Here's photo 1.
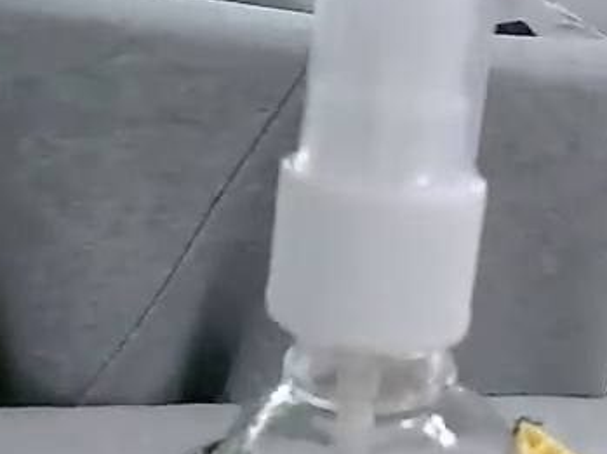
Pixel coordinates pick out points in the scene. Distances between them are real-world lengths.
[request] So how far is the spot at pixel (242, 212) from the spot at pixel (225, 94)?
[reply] I'd say 5.3 centimeters.
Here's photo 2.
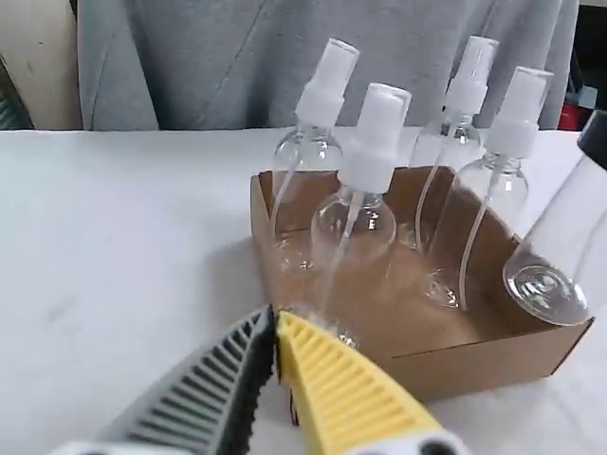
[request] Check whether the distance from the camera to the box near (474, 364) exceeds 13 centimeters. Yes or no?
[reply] Yes.
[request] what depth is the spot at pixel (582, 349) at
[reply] Depth: 30.0 centimeters.
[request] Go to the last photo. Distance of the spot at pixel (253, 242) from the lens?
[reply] Depth: 38.8 centimeters.
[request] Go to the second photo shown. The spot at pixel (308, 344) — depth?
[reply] Approximately 11.7 centimeters.
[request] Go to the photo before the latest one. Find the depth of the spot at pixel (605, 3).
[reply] Its depth is about 235.8 centimeters.
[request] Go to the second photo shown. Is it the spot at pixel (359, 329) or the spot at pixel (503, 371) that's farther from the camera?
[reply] My answer is the spot at pixel (359, 329).
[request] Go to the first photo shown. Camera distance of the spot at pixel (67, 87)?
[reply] It's about 32.4 centimeters away.
